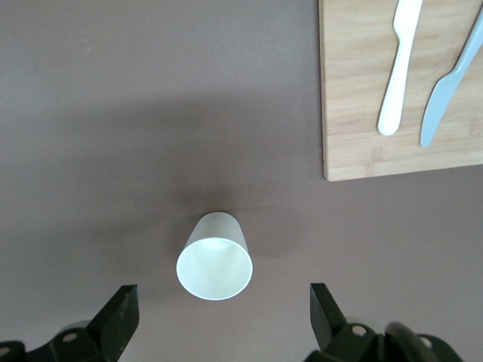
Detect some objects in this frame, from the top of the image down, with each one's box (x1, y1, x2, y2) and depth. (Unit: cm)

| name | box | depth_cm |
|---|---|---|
| wooden cutting board | [319, 0, 483, 180] | 28.8 |
| white plastic knife | [377, 0, 423, 136] | 27.9 |
| light blue plastic knife | [420, 8, 483, 147] | 30.4 |
| white cup | [177, 212, 253, 300] | 29.3 |

